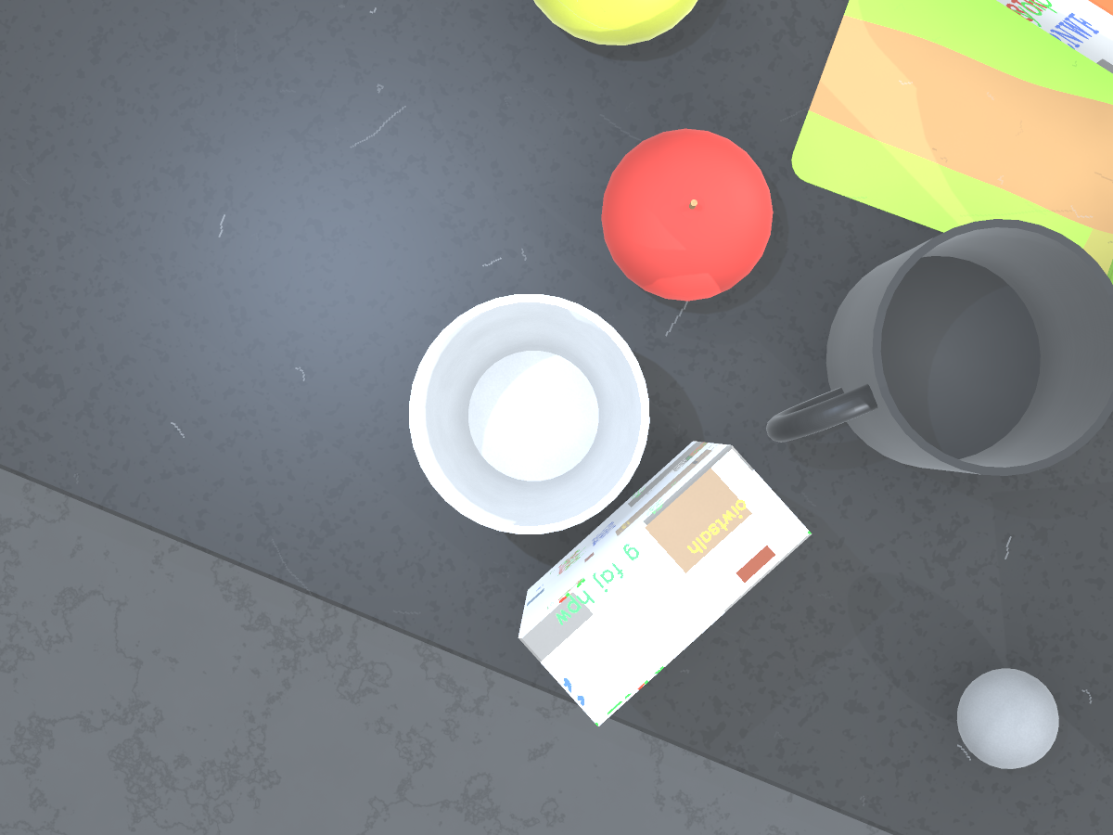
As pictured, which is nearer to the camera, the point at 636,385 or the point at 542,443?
the point at 636,385

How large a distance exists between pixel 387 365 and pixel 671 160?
0.488ft

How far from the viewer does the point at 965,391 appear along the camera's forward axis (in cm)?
76.4

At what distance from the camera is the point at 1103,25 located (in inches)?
28.46

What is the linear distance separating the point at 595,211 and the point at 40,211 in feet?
0.752

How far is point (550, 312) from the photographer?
0.674 meters

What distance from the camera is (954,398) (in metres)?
0.764

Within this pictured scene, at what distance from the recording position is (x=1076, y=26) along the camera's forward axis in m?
0.741

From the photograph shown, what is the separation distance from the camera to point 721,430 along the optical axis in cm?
76.8

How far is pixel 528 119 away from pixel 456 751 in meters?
1.023

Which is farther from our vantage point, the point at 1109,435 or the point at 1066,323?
the point at 1109,435

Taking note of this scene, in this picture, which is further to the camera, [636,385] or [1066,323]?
[1066,323]

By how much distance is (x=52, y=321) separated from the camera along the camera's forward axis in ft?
2.522

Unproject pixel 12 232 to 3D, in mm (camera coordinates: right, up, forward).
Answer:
(-225, 76, 769)

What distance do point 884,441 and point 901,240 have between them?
0.098 m

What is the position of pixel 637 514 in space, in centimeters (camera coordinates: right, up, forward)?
(2.8, -3.4, 65.3)

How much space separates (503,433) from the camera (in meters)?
0.764
